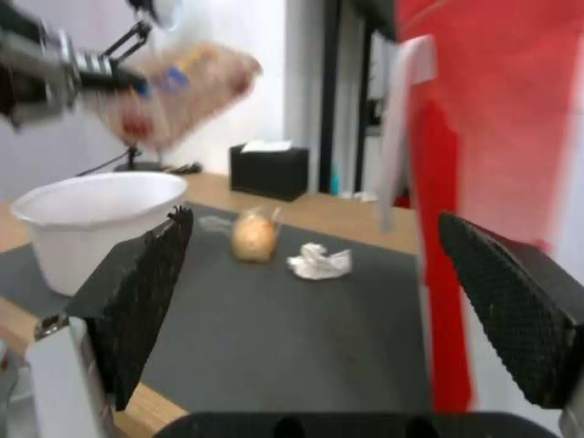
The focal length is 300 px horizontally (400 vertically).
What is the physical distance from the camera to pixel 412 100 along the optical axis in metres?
0.209

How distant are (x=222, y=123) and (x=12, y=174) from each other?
2.302ft

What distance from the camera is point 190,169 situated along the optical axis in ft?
3.397

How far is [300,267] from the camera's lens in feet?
1.525

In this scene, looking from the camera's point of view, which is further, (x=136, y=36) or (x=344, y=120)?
(x=344, y=120)

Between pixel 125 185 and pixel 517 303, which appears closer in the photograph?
pixel 517 303

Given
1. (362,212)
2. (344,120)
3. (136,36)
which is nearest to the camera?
(362,212)

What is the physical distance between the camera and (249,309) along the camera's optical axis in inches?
15.64

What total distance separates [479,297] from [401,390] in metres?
0.226

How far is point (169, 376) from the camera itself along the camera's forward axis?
11.97 inches

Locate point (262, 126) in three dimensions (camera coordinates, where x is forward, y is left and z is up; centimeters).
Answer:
(95.5, 10.3, 22.3)

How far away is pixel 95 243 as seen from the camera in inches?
14.66

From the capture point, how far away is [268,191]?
81.4 cm

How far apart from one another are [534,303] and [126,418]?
315 mm

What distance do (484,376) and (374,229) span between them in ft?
1.652

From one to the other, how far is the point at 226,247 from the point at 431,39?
44.0 centimetres

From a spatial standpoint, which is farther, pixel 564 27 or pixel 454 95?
pixel 454 95

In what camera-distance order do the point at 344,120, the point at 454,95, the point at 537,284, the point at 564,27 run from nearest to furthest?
the point at 537,284 → the point at 564,27 → the point at 454,95 → the point at 344,120

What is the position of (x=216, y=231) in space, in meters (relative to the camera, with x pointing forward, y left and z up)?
(0.588, 0.156, -0.020)

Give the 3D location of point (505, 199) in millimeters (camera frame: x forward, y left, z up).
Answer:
(157, -113, 7)

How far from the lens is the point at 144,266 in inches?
3.54

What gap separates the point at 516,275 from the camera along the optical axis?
8.2 centimetres

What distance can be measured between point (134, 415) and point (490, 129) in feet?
1.066
